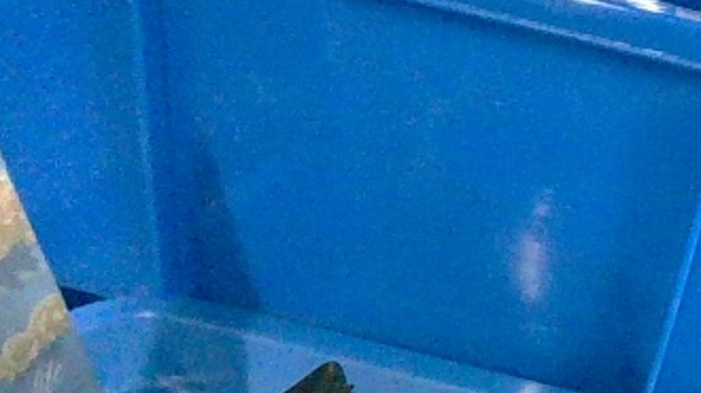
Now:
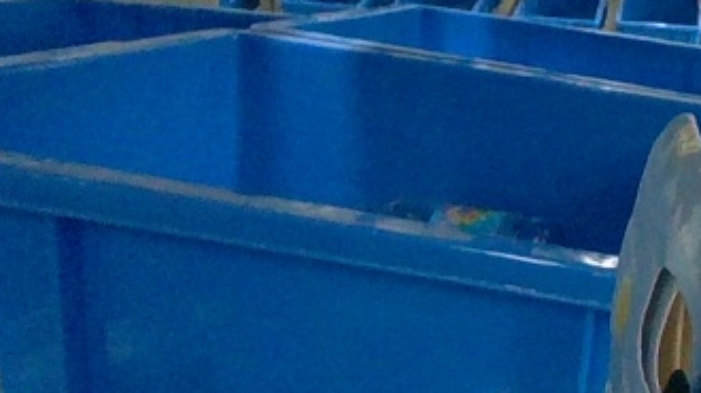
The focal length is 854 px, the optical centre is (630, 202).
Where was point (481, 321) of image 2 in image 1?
[607, 89]
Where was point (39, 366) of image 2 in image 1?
[115, 113]
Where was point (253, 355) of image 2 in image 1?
[350, 114]
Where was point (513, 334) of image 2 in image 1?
[641, 106]
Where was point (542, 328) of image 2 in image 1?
[676, 100]
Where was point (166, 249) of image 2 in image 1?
out of view
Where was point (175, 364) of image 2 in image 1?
[263, 119]
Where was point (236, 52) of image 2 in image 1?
out of view
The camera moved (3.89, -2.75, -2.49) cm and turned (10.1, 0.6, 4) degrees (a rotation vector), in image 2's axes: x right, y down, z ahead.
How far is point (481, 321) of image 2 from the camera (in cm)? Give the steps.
Match in image 1: (607, 89)
Lens distortion: small
Without the rotation = (607, 89) rotated by (-10.1, -0.6, -4) degrees = (596, 242)
Parallax in x = 596 - 481 = 115 px
Pixels from centre = 596 - 630 = -34 px
Depth = (focal length × move right - pixels from centre × move ahead) / parallax = (854 × 3.89 - (-34) × (-2.49)) / 115 = (3322.06 - 84.66) / 115 = 3237.4 / 115 = 28.2 cm
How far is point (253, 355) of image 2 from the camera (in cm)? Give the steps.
Match in image 1: (350, 114)
Lens distortion: small
Without the rotation = (350, 114) rotated by (-10.1, -0.6, -4) degrees = (340, 285)
Parallax in x = 340 - 253 = 87 px
Pixels from centre = 340 - 630 = -290 px
Depth = (focal length × move right - pixels from centre × move ahead) / parallax = (854 × 3.89 - (-290) × (-2.49)) / 87 = (3322.06 - 722.1) / 87 = 2599.96 / 87 = 29.9 cm
